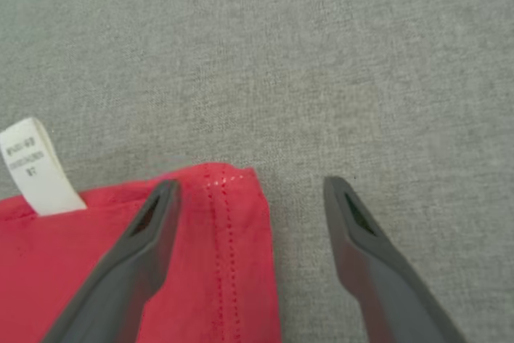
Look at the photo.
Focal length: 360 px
Measured along its longest side, the label is about 3.5 centimeters.
The estimated depth of the label from the camera is 11.7 centimeters.
